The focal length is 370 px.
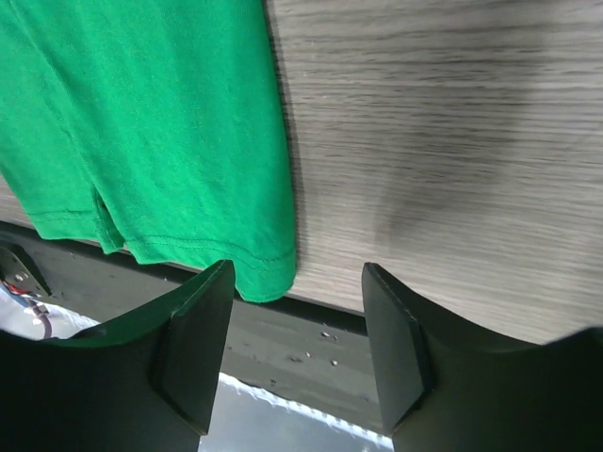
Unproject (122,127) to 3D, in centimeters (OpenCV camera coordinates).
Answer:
(-8.7, -4.7, 17.7)

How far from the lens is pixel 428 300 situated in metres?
0.102

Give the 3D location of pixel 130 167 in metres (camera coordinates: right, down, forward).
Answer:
(-0.090, -0.031, 0.192)

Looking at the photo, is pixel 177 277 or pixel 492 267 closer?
pixel 492 267

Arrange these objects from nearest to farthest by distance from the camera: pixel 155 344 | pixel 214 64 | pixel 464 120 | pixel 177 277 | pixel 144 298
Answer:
pixel 155 344 < pixel 464 120 < pixel 214 64 < pixel 177 277 < pixel 144 298

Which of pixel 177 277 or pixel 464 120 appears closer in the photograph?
pixel 464 120

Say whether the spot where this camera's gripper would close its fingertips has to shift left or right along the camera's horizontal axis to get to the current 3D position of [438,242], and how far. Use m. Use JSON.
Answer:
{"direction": "right", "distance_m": 0.055}

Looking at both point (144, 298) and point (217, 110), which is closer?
point (217, 110)

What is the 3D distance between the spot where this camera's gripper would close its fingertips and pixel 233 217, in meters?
0.047

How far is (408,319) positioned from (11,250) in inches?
15.90

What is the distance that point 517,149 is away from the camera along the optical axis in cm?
10.8

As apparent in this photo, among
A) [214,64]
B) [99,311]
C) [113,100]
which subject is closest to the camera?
[214,64]

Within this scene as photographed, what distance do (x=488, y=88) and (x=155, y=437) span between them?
0.120 meters

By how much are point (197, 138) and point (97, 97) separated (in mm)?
56

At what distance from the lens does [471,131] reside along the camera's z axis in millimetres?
111

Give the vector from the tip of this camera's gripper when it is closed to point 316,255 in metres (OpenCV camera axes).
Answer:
(0.009, -0.004, 0.027)

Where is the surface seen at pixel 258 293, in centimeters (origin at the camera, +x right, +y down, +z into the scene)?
(-2.3, 3.6, 19.5)

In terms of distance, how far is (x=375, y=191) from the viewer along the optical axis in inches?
5.50

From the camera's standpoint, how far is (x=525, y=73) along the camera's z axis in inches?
3.80

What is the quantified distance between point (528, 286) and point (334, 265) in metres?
0.080

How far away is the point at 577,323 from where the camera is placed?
5.36 inches

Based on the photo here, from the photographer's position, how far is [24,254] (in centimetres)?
35.8

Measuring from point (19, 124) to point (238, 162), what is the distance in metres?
0.156

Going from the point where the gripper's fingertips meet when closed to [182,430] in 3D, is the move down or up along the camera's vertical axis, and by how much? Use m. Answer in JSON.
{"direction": "down", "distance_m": 0.032}

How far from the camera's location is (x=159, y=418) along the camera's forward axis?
0.246ft

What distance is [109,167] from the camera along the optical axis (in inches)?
7.59
